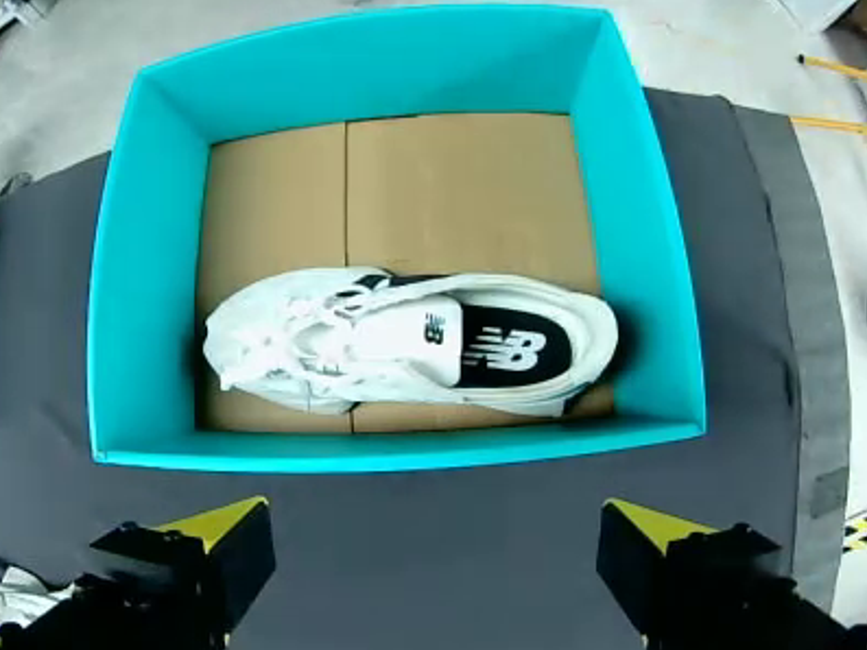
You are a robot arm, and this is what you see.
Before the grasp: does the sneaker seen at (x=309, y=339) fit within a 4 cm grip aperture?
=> No.
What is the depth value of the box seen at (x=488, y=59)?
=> 31.2 cm.
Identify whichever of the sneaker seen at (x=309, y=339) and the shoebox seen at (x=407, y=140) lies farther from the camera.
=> The shoebox.
